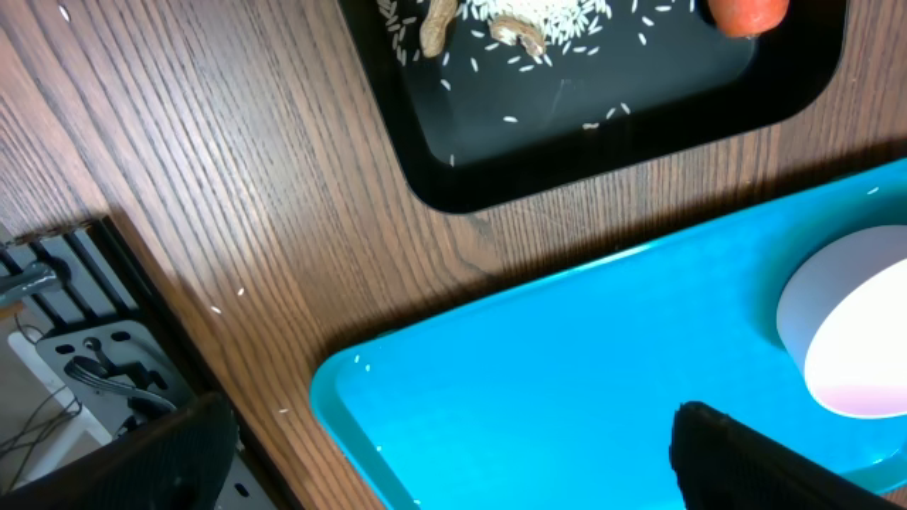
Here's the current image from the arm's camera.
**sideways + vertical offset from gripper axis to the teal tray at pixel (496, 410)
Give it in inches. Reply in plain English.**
Move 1.2 inches right and 6.8 inches down.

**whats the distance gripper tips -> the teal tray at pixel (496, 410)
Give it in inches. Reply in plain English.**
Estimated at 9.9 inches.

